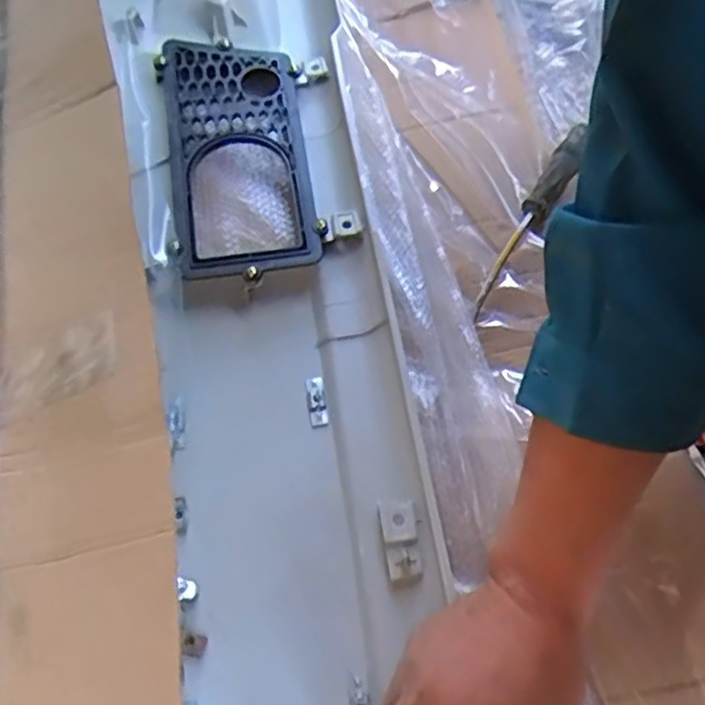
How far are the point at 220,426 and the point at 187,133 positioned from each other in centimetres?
27.6

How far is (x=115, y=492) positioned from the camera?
1.459 feet

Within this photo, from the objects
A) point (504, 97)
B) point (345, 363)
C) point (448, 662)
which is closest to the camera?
point (448, 662)

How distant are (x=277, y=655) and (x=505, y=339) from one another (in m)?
0.303

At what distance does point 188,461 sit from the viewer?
0.537 m

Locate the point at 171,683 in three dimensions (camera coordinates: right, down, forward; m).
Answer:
(-0.101, 0.184, 0.387)

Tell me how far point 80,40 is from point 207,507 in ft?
1.398

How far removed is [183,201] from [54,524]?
297 millimetres

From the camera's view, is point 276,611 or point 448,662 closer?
point 448,662

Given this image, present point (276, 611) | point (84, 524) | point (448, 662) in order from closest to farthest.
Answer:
point (448, 662) < point (84, 524) < point (276, 611)

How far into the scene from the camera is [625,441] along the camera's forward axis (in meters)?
0.365

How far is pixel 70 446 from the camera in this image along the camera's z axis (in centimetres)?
45.7

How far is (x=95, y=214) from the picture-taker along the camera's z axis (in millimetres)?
508

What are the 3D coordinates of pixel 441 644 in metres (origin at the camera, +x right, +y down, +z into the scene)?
(0.052, 0.170, 0.405)

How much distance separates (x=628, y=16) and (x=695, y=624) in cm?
34.8

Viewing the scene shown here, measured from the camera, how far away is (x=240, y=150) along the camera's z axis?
0.649 m

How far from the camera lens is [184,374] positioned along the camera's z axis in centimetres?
57.1

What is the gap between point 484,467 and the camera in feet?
1.629

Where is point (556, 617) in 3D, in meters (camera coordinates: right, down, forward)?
(0.113, 0.147, 0.385)

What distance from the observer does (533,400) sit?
39.4 cm

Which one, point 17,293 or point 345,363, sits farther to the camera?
point 345,363

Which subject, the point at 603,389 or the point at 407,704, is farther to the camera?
the point at 407,704

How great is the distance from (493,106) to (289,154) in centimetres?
21.8
